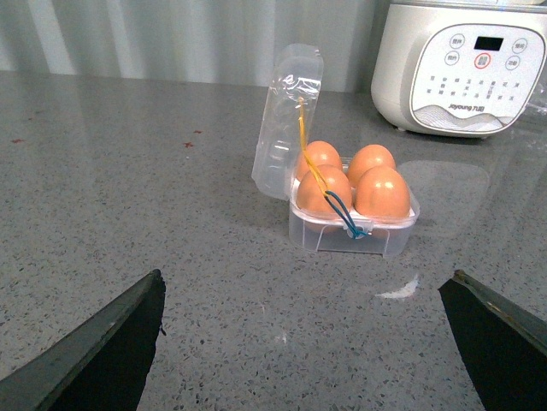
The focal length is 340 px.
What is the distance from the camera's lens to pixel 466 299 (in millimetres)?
90

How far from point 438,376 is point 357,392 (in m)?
0.05

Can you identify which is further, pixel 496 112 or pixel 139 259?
pixel 496 112

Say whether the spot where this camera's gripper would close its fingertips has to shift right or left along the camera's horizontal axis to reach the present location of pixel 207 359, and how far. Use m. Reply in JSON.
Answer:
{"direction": "left", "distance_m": 0.045}

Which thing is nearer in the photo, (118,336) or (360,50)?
(118,336)

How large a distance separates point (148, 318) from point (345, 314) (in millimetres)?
155

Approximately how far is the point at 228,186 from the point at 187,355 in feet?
0.63

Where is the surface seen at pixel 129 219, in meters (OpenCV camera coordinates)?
(-0.123, 0.008, 0.293)

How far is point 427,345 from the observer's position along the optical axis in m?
0.20

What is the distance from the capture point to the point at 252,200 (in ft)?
1.08

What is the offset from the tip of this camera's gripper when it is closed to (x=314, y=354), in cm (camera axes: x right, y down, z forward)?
(1.4, 6.0, 9.0)

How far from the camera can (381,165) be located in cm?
27.0

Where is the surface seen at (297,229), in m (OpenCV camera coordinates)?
(0.019, 0.014, 0.264)

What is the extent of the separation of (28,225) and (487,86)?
0.53 metres

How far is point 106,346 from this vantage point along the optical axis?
0.229 ft

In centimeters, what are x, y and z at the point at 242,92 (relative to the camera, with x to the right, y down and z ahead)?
(-6.2, -24.2, 69.4)

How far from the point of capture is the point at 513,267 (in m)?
0.27

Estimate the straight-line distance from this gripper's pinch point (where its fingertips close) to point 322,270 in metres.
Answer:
0.15

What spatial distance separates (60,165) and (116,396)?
1.211 feet

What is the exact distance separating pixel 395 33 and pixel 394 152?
174 mm

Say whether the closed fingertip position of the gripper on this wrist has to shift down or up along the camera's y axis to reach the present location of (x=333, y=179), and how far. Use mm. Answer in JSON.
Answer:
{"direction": "up", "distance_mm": 45}

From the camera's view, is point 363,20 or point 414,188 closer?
point 414,188

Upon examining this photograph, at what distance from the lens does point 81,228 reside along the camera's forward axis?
27.9 centimetres

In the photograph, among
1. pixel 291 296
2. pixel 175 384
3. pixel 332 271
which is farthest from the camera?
pixel 332 271

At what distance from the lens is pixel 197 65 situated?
727mm

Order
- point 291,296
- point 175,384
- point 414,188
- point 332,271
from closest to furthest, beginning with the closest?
point 175,384, point 291,296, point 332,271, point 414,188

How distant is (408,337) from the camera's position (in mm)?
204
